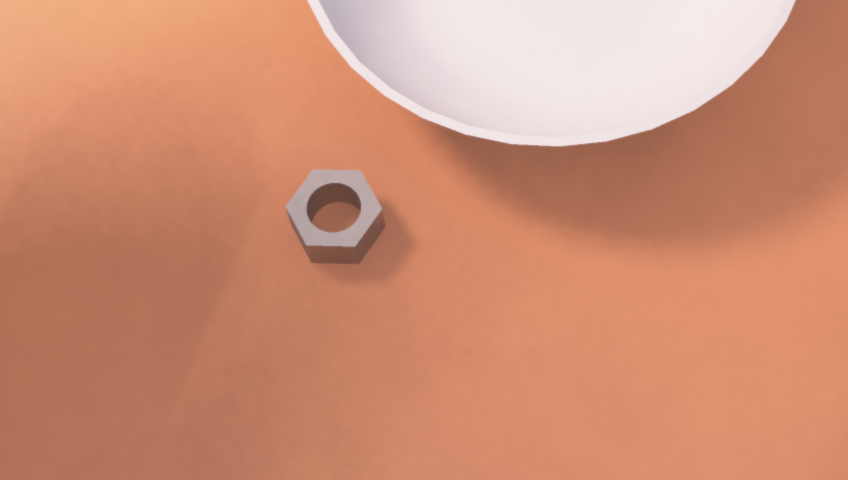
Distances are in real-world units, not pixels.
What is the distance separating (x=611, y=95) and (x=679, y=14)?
0.127 ft

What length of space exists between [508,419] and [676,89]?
0.374ft

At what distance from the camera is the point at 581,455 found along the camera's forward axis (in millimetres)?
524

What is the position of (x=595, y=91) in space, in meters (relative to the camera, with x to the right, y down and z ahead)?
(0.054, -0.047, 0.567)

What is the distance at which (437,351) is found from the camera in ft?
1.771

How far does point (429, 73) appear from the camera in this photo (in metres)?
0.566

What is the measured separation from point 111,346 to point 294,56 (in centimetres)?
11.3

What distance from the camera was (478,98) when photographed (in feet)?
1.846

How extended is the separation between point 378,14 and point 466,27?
30mm

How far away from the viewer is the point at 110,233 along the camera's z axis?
1.844 ft

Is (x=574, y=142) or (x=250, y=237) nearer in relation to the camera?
(x=574, y=142)

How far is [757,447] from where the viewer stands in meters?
0.522

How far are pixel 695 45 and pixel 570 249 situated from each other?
77mm

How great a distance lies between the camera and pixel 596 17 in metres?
0.580

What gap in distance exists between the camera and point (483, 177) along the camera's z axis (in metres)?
0.563

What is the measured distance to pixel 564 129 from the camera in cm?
54.5

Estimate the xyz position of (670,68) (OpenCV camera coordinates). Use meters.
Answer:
(0.077, -0.054, 0.563)

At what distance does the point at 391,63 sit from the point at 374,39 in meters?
0.011

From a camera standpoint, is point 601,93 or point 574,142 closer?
point 574,142

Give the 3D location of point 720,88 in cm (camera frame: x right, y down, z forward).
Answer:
(8.7, -4.5, 52.8)
